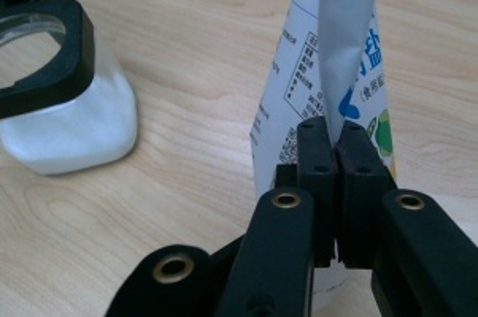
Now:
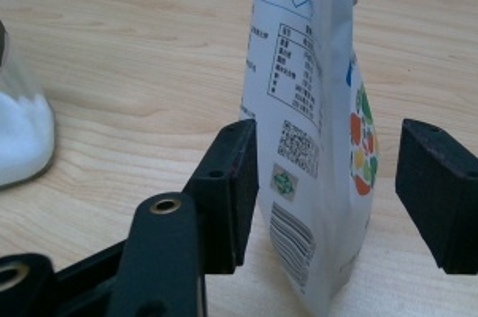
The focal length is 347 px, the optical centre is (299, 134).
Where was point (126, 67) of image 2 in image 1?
[195, 38]
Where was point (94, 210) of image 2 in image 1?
[172, 194]
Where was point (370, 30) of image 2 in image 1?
[451, 3]
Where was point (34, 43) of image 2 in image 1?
[113, 4]
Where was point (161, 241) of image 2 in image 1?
on the gripper
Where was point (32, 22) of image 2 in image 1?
out of view
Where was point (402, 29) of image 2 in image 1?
out of view
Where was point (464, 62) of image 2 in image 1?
out of view
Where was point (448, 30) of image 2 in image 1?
out of view
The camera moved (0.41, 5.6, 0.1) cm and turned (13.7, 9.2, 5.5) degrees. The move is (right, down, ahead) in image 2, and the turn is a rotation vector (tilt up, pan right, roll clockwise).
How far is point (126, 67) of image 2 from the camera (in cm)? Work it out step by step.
In image 1: (195, 38)
Lens distortion: small
Without the rotation = (195, 38) rotated by (-13.7, -9.2, -5.5) degrees = (130, 133)
Shift in y = 133 - 67 = 66 px
Pixels from centre = 133 - 134 = -1 px
Depth = (focal length · move down - pixels from centre · move ahead) / shift = (347 · 5.6 - (-1) · 0.1) / 66 = (1943.2 - (-0.1)) / 66 = 1943.3 / 66 = 29.4 cm
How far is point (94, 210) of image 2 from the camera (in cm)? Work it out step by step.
In image 1: (172, 194)
Lens distortion: small
Without the rotation = (172, 194) rotated by (-13.7, -9.2, -5.5) degrees = (102, 311)
Shift in y = 311 - 210 = 101 px
Pixels from centre = 311 - 134 = 177 px
Depth = (focal length · move down - pixels from centre · move ahead) / shift = (347 · 5.6 - 177 · 0.1) / 101 = (1943.2 - 17.7) / 101 = 1925.5 / 101 = 19.1 cm
